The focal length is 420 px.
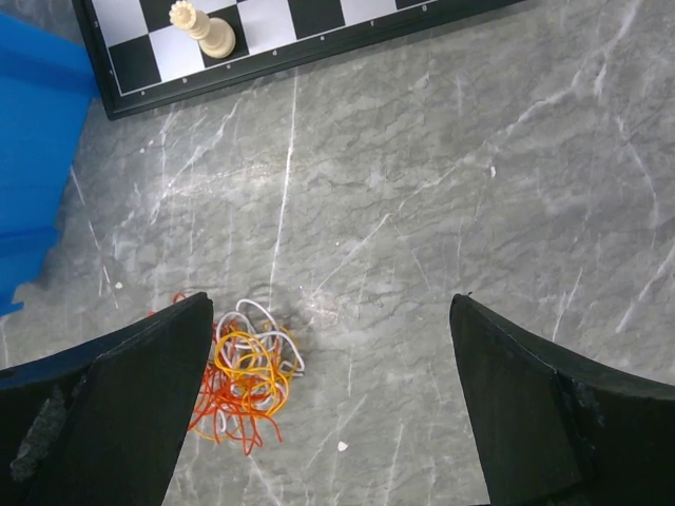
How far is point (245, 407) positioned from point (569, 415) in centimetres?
30.3

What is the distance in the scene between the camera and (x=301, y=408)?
36.3 cm

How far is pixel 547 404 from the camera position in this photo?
2.99 inches

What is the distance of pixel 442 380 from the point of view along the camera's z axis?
13.42 inches

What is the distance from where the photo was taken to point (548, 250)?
31.1 centimetres

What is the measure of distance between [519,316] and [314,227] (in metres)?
0.17

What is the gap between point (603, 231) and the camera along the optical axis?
0.994 ft

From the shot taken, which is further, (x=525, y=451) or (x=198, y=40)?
(x=198, y=40)

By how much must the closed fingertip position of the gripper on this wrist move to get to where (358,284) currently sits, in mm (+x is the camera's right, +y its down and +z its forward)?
(15, 8, 186)

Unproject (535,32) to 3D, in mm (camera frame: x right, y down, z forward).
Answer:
(131, -152, 285)

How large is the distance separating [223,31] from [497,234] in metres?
0.24

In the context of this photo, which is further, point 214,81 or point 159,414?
point 214,81

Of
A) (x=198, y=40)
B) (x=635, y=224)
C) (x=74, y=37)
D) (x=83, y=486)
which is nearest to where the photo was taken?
(x=83, y=486)

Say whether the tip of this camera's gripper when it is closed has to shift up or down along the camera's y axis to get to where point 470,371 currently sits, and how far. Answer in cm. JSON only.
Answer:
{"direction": "down", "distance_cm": 1.8}

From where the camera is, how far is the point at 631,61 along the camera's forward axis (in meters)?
0.28

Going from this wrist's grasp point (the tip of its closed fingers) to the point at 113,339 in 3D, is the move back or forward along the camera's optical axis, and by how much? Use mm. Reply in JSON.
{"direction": "back", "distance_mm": 52}

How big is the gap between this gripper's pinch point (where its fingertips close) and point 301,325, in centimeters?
20.7

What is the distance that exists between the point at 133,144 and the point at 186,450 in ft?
0.92

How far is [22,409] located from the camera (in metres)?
0.06

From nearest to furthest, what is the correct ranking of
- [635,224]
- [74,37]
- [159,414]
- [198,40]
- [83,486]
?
1. [83,486]
2. [159,414]
3. [198,40]
4. [635,224]
5. [74,37]

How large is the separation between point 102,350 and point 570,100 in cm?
31.8

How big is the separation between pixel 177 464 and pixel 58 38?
37.0 cm

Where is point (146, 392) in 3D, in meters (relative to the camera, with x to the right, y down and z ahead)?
(-0.048, 0.034, 0.099)

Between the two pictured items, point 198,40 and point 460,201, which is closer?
point 198,40

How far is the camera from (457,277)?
324 millimetres

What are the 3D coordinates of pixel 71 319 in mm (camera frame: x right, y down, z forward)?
(-254, 64, 379)

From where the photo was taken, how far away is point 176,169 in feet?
1.11
